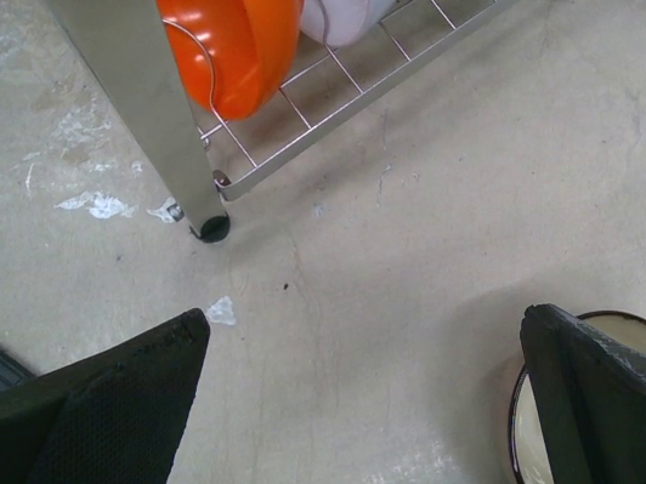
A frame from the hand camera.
Along the camera's viewing axis, the point at (226, 404) is 315 mm out.
The z-distance from the camera to the point at (577, 115) is 368 mm.
From where the picture was taken, the point at (35, 115) is about 330 mm away.
The distance between the lens and the point at (455, 92) is 360 mm.
From where the picture was taken, the point at (224, 392) is about 316 mm away.
